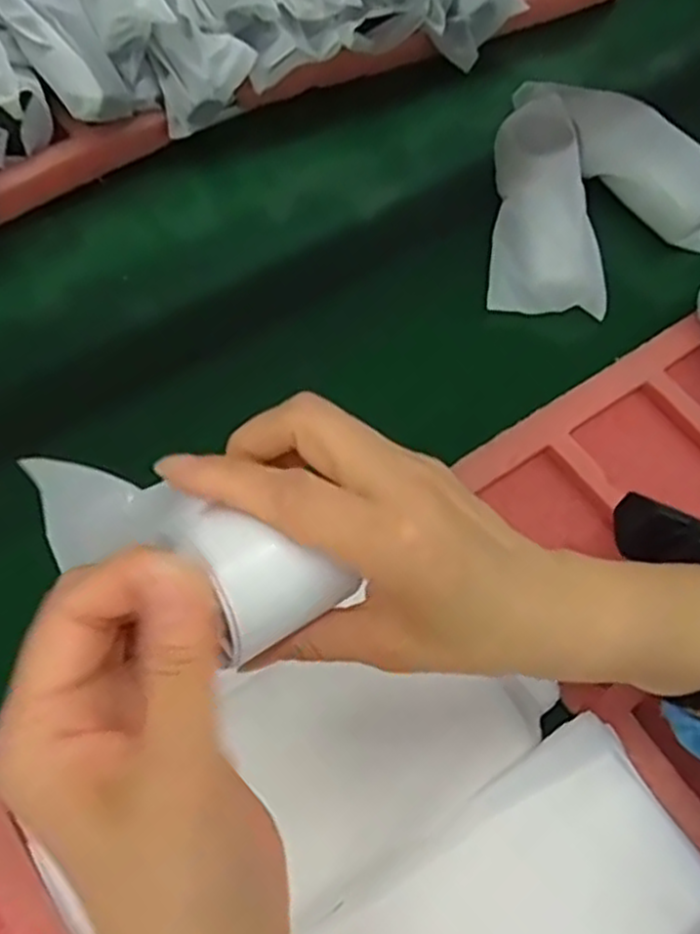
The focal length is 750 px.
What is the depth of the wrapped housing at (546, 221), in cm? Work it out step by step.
Endpoints: (555, 93), (545, 313)
Physical size ≈ 17.2 cm
Apparent size = √((555 − 545)² + (313 − 93)²) = 220 px
Distance from the camera = focal length × physical size ÷ apparent size = 750 × 17.2 ÷ 220 = 58.6 cm
